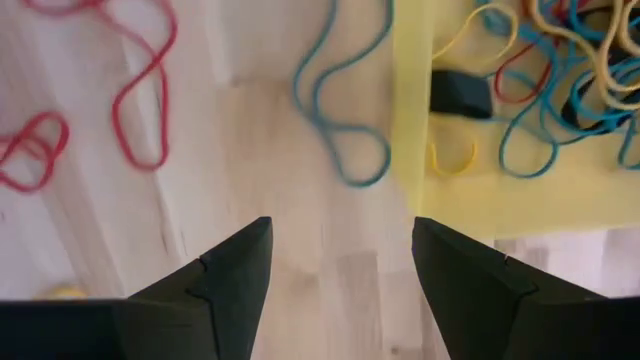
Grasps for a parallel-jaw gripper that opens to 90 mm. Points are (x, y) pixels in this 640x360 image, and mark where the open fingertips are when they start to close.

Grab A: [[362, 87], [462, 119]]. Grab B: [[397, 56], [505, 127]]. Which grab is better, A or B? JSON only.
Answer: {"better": "B", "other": "finger_hits_object"}

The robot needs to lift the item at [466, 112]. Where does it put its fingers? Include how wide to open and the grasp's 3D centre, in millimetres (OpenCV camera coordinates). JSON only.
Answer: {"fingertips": [[445, 132], [463, 52]], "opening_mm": 47, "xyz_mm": [82, -52, 195]}

